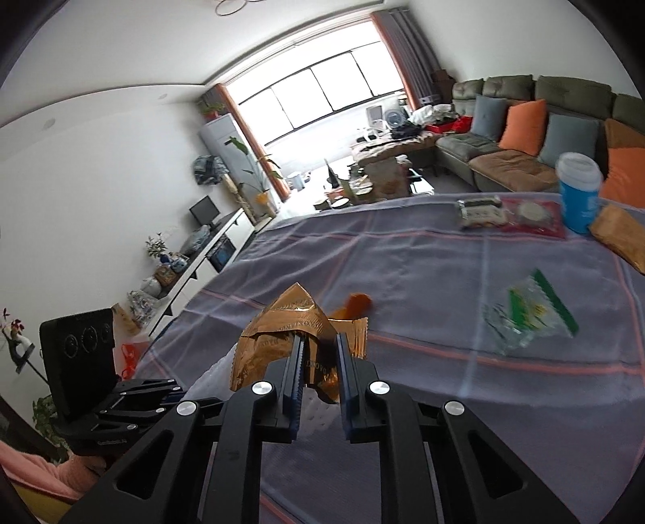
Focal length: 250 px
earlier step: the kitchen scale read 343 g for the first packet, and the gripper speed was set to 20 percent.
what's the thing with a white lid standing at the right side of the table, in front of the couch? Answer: a disposable cup
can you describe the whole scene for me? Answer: a gripper is reaching over a cloth-covered table in a bright living room, with a crinkly wrapper at its jaws. a few other packets and a cup are on the table. behind it there's a sectional couch with cushions, a large window and a low white cabinet along the wall.
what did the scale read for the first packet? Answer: 343 g
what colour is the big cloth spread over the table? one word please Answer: purple
Estimate how far from the lens the purple cloth near (444, 282) is. Answer in inches. A rough figure will do. Digits only. Answer: 8
